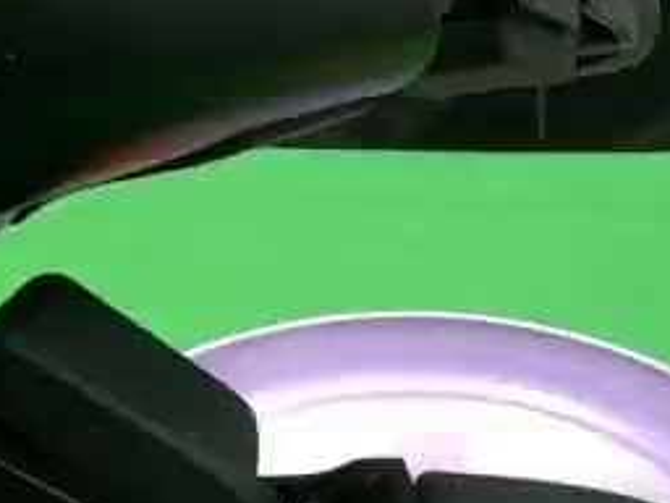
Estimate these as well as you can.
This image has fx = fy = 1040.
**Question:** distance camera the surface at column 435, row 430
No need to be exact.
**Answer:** 0.29 meters.

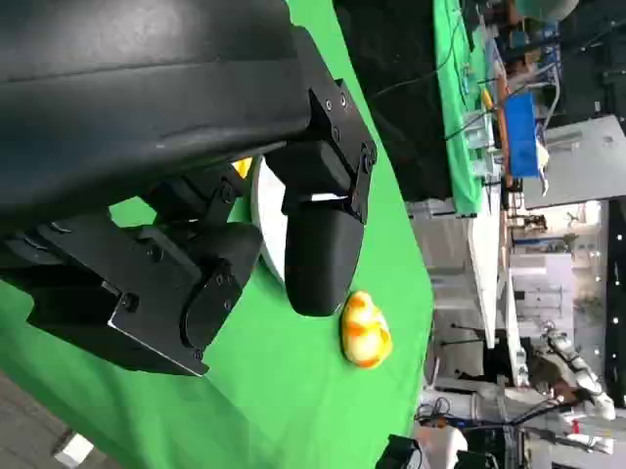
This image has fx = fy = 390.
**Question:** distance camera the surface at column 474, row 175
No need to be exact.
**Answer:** 1.11 meters.

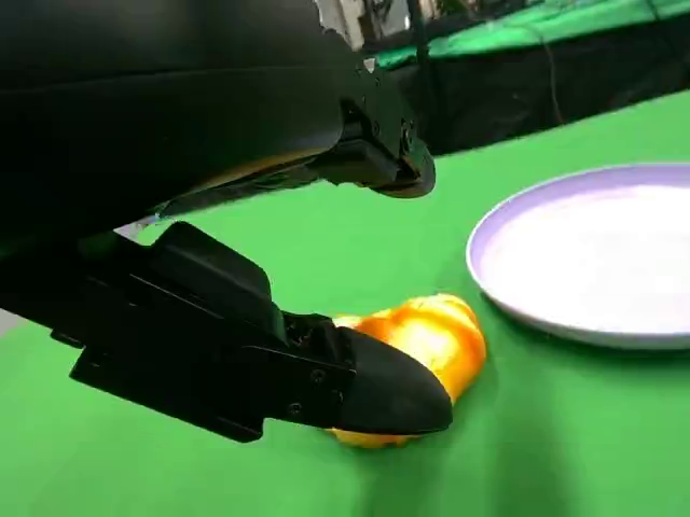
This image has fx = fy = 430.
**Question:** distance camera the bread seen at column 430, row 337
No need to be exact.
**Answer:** 0.20 meters.

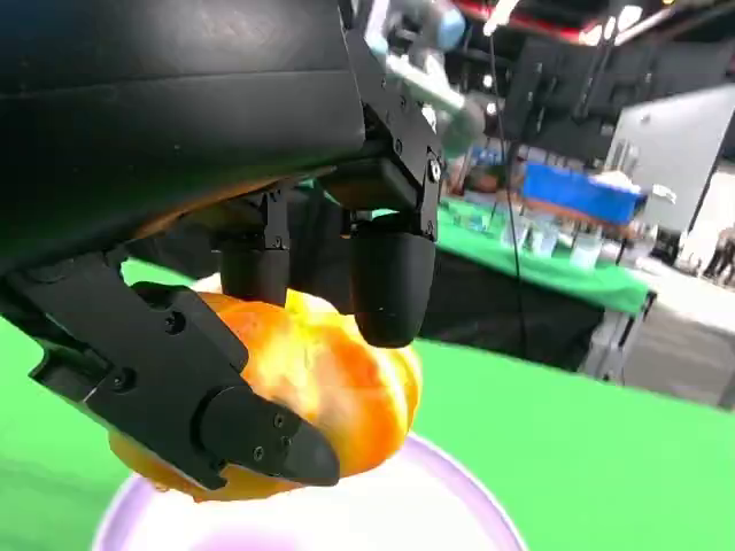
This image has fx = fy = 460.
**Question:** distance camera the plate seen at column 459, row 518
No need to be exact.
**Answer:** 0.25 meters.

